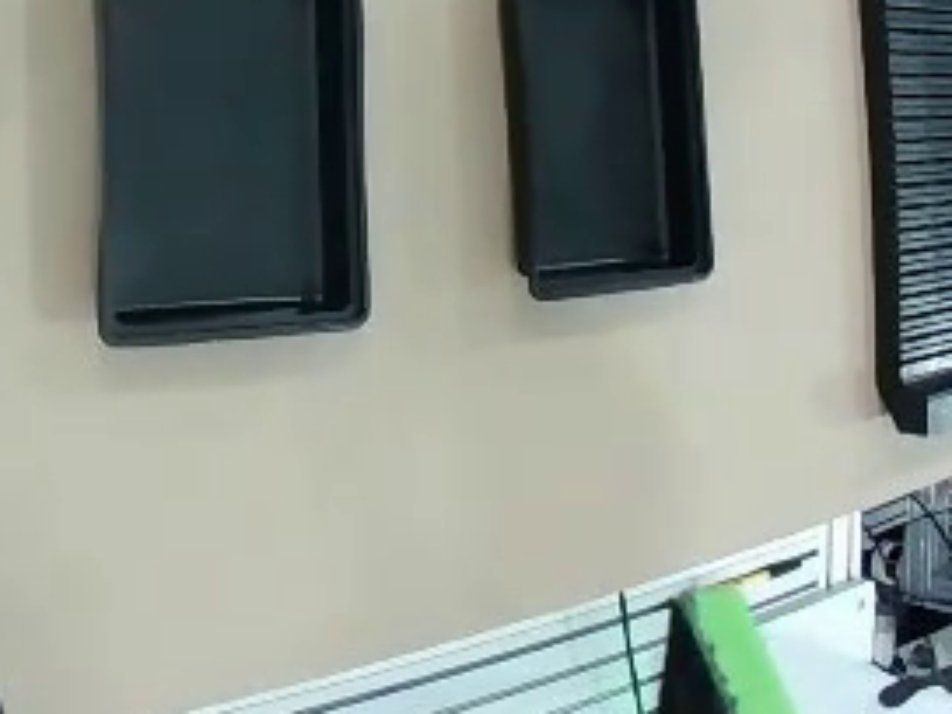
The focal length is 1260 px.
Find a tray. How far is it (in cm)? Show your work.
Location: (232, 229)
Opposite edges: (104, 138), (363, 135)
Size in pixels = √((363 - 104)² + (138 - 135)²) = 259 px
Real size ≈ 12.7 cm
Distance = focal length · real size / size in pixels = 1260 · 12.7 / 259 = 61.8 cm
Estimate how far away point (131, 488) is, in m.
0.598
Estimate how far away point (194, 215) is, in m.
0.610
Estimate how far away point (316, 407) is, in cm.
64.4
